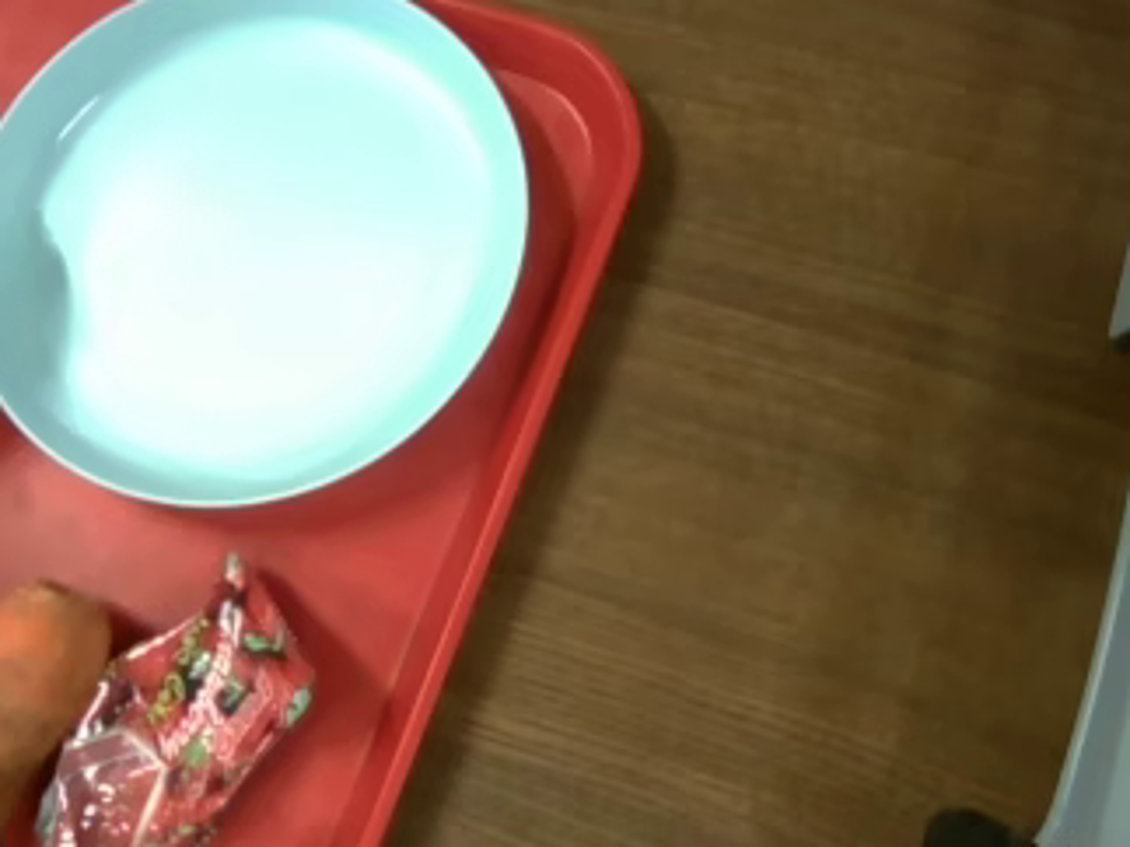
Q: Give your best guess for how wide the plate seen at x=246, y=218 is. I need it in cm. Round it. Say it as you would aloud.
A: Eighteen centimetres
Q: What's the camera's distance to the plate seen at x=246, y=218? I need it in cm. Round it. Say it as you would aloud.
A: Thirty-eight centimetres
Q: please estimate depth for the carrot seen at x=36, y=659
I need it in cm. Round it. Say it as you would aloud.
A: Thirty-one centimetres
